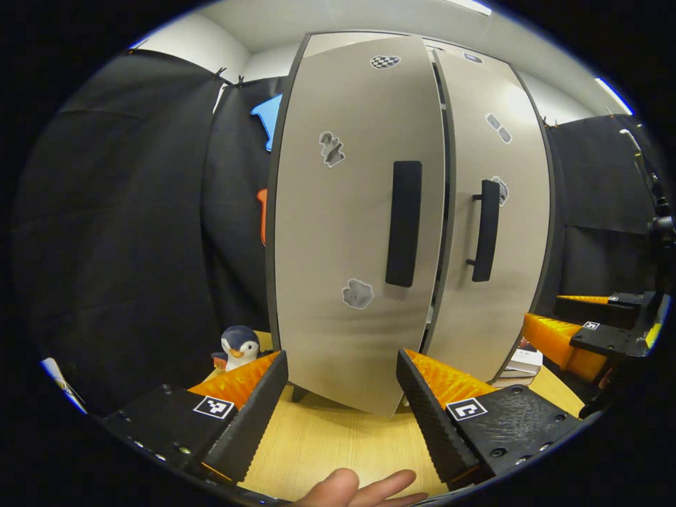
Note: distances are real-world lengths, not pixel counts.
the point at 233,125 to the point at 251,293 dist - 0.712 m
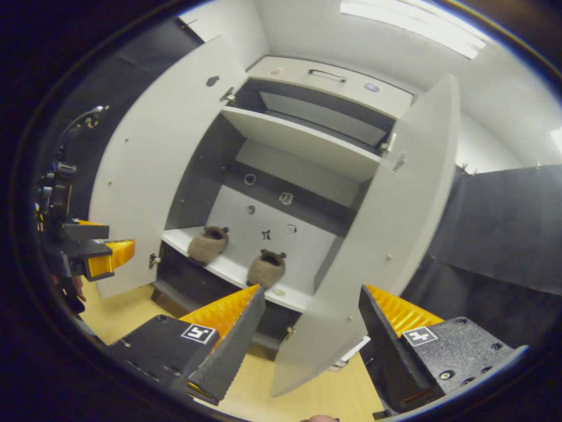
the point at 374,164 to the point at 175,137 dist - 0.502 m
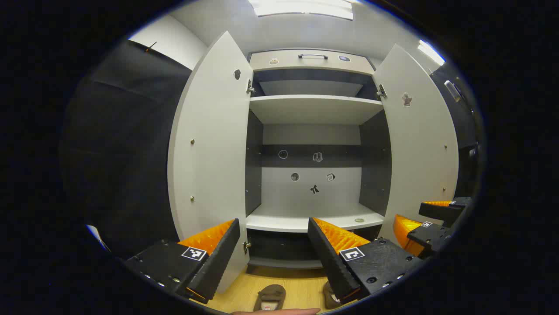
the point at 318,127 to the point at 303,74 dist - 0.286 m
